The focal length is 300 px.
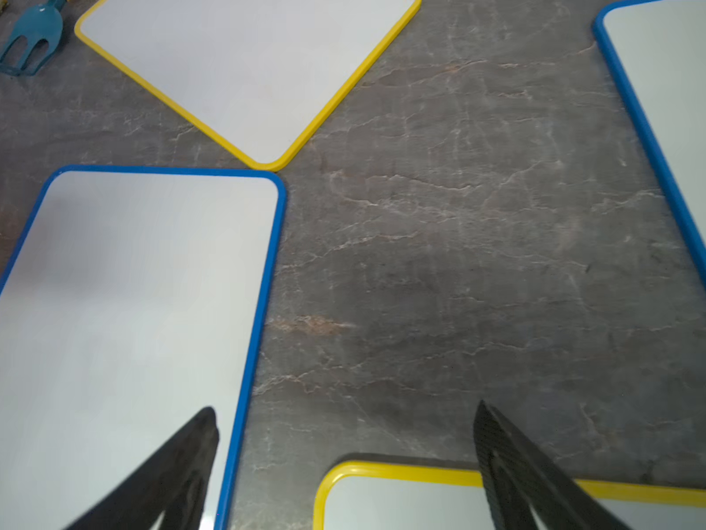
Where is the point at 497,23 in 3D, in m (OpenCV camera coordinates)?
(0.120, -0.187, 0.247)

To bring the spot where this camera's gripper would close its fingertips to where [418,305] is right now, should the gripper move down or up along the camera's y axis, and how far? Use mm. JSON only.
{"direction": "up", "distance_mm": 26}

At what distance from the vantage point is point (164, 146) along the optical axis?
0.25 metres

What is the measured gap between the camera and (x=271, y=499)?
0.533 ft

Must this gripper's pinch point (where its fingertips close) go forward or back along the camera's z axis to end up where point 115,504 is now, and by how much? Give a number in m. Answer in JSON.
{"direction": "back", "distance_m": 0.035}

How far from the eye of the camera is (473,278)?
0.19 meters

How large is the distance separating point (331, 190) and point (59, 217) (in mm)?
226

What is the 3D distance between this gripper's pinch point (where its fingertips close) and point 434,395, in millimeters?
90

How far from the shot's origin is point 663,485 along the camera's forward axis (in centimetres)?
14.9

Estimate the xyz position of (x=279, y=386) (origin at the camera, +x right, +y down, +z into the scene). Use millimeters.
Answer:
(-44, 68, 179)

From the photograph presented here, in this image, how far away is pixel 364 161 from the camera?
0.22 m

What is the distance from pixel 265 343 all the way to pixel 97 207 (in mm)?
183

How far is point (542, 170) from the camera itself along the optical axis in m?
0.20

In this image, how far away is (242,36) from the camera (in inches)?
10.73

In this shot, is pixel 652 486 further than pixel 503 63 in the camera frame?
No

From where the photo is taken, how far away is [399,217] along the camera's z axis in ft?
0.67

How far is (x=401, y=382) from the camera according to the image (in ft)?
0.57

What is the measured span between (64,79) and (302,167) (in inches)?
11.08

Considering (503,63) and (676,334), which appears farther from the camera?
(503,63)

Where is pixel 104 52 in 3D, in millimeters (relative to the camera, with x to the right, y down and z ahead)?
(-253, -201, 289)

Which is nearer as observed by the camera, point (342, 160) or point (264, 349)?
point (264, 349)

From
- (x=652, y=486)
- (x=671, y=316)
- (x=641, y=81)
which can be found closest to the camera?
(x=652, y=486)

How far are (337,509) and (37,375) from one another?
0.22 metres

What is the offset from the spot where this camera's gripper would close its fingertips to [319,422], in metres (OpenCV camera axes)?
(-0.017, 0.035, 0.075)

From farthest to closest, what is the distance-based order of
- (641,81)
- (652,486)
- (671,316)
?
(641,81) → (671,316) → (652,486)

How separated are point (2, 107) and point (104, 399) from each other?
1.031 feet

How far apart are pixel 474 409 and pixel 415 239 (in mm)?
98
